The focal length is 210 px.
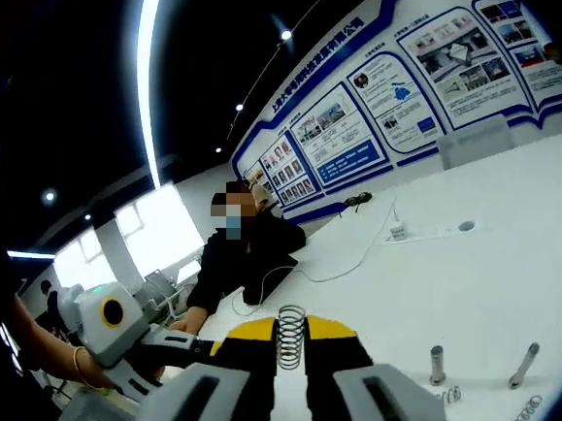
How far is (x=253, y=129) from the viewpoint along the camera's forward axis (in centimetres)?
364.2

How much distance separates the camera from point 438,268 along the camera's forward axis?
0.255 metres

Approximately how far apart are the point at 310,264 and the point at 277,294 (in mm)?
150

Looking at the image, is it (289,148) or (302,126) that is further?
(289,148)

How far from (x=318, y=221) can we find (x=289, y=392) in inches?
131.38

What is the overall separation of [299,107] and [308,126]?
0.316 meters

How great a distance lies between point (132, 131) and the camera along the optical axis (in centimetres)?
231.2

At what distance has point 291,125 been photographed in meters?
2.907

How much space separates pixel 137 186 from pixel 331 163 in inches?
165.63

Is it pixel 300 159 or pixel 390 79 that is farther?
pixel 300 159

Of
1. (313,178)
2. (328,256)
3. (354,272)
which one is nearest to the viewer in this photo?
(354,272)

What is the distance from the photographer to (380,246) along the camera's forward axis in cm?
46.1

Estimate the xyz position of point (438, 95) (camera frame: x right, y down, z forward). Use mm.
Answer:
(1413, -1096, 1232)

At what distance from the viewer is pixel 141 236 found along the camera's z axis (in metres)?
3.774

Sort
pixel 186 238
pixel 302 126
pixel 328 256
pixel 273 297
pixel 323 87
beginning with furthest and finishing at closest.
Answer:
pixel 186 238
pixel 302 126
pixel 323 87
pixel 328 256
pixel 273 297

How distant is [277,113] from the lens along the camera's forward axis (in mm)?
3005

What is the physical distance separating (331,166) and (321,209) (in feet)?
2.670

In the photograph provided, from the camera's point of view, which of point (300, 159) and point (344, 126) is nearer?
point (344, 126)

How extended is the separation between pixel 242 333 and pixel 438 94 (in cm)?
216.8

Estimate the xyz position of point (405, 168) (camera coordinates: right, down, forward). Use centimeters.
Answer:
(133.8, -47.9, 189.3)

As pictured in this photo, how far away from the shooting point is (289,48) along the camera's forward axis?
2.057 m

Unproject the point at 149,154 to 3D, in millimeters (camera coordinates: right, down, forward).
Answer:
(-1981, -863, 2547)

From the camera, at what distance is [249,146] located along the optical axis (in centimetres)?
400.5
